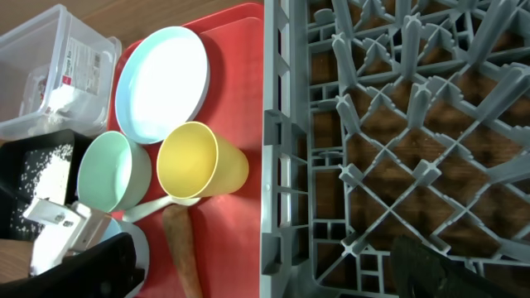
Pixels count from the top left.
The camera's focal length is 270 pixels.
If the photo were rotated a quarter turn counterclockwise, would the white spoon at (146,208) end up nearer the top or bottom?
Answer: Bottom
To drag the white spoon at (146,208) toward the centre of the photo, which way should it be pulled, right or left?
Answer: Right
